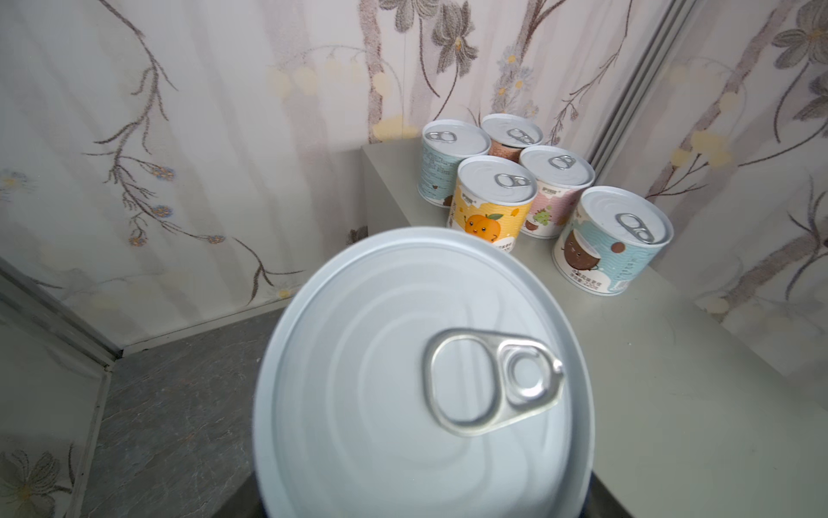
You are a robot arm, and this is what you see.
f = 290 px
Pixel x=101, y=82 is 53 millimeters above the work surface.
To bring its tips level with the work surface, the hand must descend 95 millimeters.
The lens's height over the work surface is 197 millimeters.
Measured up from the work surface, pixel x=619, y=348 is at 0 millimeters.
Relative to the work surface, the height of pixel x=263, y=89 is 39 millimeters.
